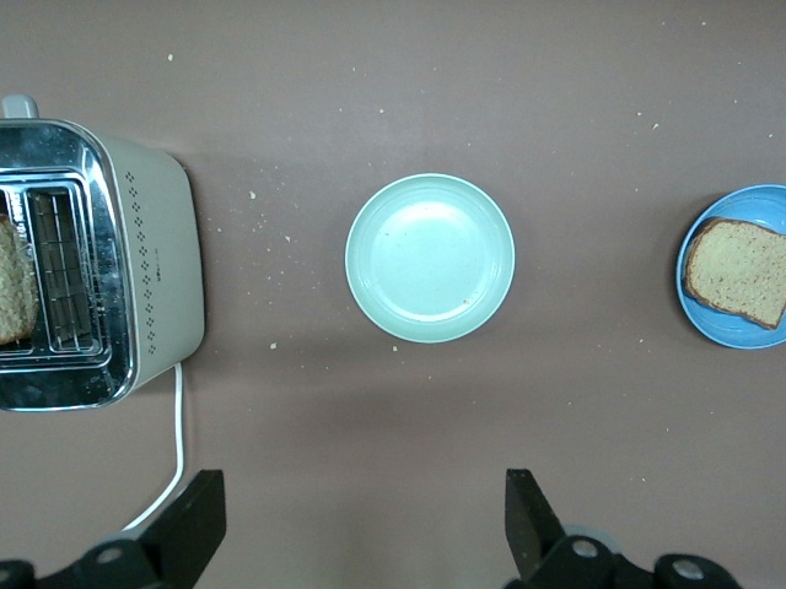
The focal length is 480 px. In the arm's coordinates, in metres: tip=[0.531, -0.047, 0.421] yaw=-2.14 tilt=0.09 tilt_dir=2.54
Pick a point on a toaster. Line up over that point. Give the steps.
Toaster: at (100, 205)
Spot straight below the gripper: (389, 288)
Error right in the picture ~ -0.232 m
Error up in the picture ~ 0.102 m
Picture right, in the arm's axes = (cos(yaw), sin(yaw)) = (cos(-2.14), sin(-2.14)) = (-0.539, -0.842)
Picture up, in the arm's axes = (-sin(yaw), cos(yaw)) = (0.842, -0.539)
Move = error right * picture right + error up * picture up = -0.232 * (-0.539, -0.842) + 0.102 * (0.842, -0.539) = (0.211, 0.140) m
Goal = tip + move = (0.531, -0.047) + (0.211, 0.140) = (0.742, 0.093) m
Length of the move = sqrt(0.211**2 + 0.140**2) = 0.253 m
Already lined up (within 0.02 m)? 0.253 >= 0.02, so no
